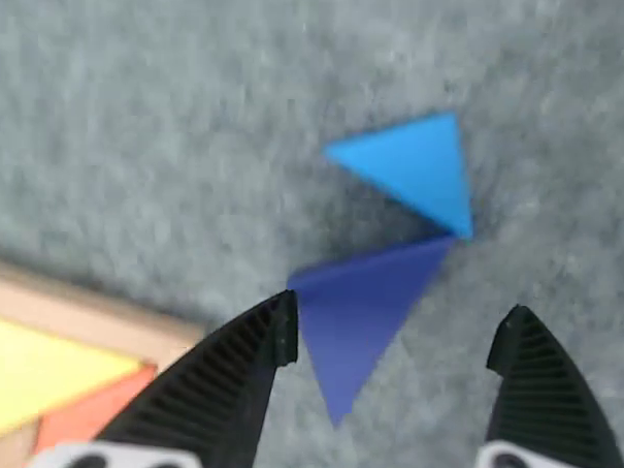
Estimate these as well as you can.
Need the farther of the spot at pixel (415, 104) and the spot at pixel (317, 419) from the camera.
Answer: The spot at pixel (317, 419), it's more distant.
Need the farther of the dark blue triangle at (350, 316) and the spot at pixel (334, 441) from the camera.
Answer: The spot at pixel (334, 441), it's more distant.
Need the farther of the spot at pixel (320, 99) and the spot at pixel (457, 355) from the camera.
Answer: The spot at pixel (457, 355), it's more distant.
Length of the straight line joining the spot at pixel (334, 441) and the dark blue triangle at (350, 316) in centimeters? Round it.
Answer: 5 centimeters or so.
